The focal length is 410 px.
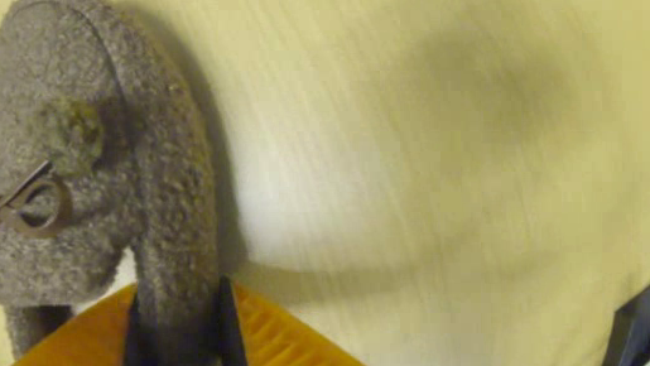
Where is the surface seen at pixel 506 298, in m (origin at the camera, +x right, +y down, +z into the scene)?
(0.083, 0.057, 0.162)

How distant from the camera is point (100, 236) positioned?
0.368ft

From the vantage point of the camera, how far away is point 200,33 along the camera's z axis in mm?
162

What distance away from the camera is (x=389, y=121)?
162mm

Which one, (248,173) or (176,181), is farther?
(248,173)

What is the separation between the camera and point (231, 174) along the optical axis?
0.533 feet

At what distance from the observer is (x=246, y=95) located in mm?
162

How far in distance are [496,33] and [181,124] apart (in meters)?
0.141

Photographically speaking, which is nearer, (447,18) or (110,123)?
(110,123)

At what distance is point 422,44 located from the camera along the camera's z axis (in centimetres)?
16.2

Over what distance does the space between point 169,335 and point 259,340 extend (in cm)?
2.9

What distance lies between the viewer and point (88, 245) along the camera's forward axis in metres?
0.112

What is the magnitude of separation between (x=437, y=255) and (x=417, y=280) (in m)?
0.014

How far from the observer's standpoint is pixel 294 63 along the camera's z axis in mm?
162

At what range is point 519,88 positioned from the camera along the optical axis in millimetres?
162

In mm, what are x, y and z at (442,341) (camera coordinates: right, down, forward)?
(55, 76, 161)

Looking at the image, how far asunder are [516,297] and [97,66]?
19.6 cm

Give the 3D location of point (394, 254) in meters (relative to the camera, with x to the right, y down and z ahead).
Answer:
(0.029, 0.032, 0.162)

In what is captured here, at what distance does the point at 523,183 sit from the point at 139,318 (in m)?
0.155

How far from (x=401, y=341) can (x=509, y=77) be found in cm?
13.0
